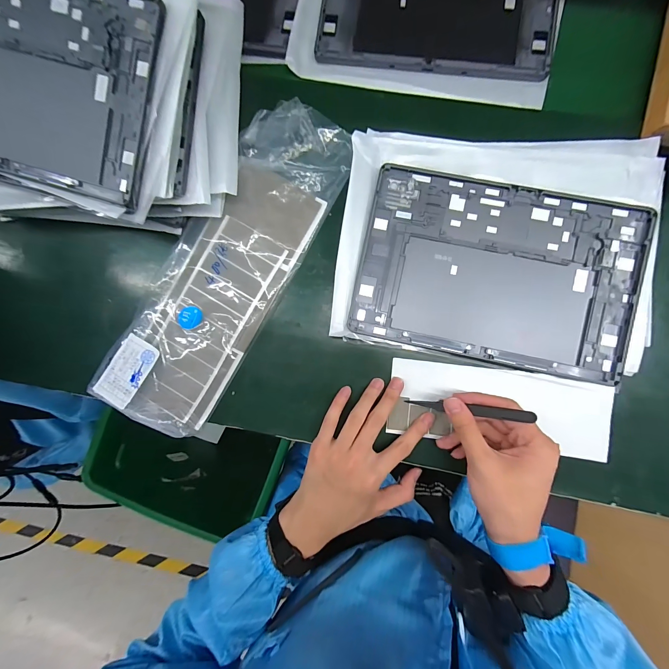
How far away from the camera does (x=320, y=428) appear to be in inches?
12.14

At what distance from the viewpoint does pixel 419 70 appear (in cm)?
32.8

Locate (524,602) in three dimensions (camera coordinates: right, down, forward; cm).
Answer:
(15.3, 21.5, 23.9)

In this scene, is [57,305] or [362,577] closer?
[362,577]

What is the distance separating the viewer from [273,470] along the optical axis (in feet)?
1.530

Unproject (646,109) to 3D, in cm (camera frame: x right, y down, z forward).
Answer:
(31.8, -23.0, 30.4)

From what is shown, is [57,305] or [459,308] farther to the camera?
[57,305]

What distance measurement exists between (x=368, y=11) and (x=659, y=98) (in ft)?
1.026

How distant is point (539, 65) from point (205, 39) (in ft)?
1.132

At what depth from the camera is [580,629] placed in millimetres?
231

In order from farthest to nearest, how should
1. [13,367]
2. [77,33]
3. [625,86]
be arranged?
1. [13,367]
2. [625,86]
3. [77,33]

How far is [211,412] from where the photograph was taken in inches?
12.92

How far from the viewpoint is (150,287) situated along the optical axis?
12.94 inches

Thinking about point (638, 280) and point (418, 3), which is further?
point (418, 3)

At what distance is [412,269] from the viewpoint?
0.291 meters

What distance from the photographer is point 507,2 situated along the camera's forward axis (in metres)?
0.330

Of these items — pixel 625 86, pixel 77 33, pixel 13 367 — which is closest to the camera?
pixel 77 33

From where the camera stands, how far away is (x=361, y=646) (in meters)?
0.228

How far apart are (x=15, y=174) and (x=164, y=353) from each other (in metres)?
0.209

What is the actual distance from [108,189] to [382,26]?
0.342m

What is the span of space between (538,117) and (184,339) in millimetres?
451

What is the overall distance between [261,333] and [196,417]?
11.6 centimetres

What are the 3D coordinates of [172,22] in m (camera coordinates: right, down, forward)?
(-0.135, -0.260, 0.248)
